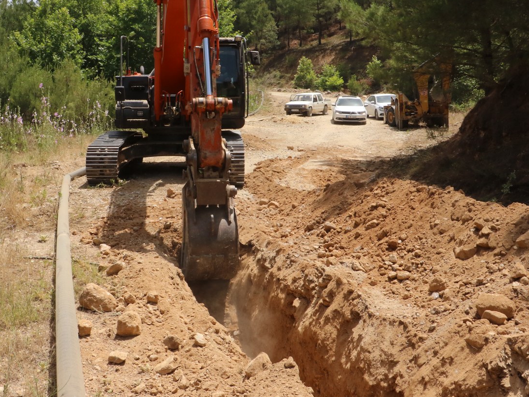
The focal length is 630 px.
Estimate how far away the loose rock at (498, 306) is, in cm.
471.5
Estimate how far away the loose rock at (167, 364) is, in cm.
471.9
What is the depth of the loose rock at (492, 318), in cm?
459.8
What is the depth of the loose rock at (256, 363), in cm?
484.4
